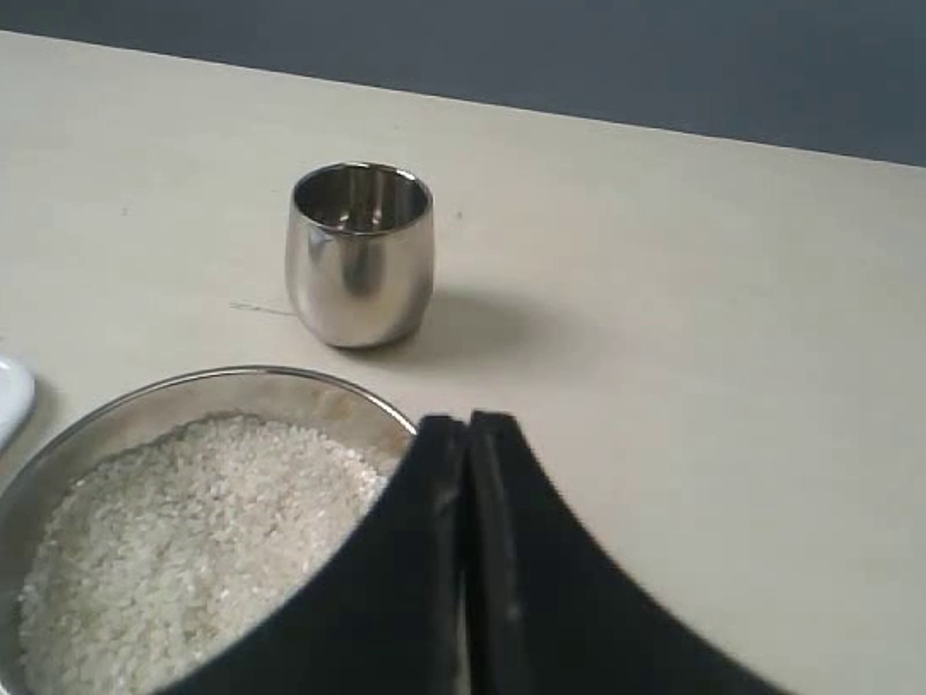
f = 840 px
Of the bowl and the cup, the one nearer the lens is the bowl.
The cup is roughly 69 mm across.
